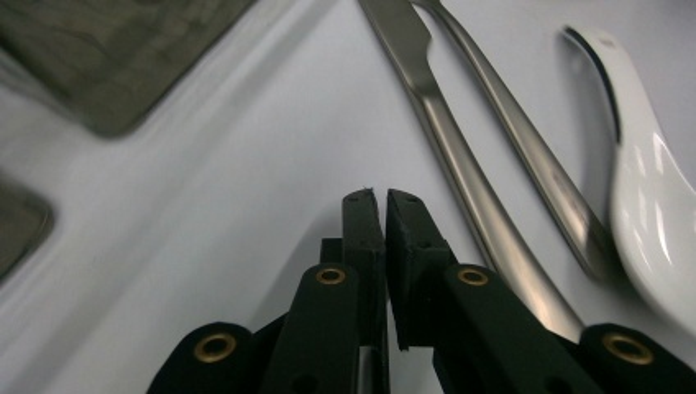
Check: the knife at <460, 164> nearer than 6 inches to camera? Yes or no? yes
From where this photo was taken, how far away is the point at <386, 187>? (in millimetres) The distance from the camera to the point at <386, 187> is 123 millimetres.
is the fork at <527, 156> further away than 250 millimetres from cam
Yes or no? no
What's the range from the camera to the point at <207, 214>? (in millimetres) The range from the camera to the point at <207, 214> is 117 millimetres.
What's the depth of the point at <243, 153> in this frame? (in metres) The camera is separated from the point at <243, 153> by 0.13 metres.
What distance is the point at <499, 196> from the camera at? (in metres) Measured from the camera, the point at <499, 196> is 0.12 metres away.
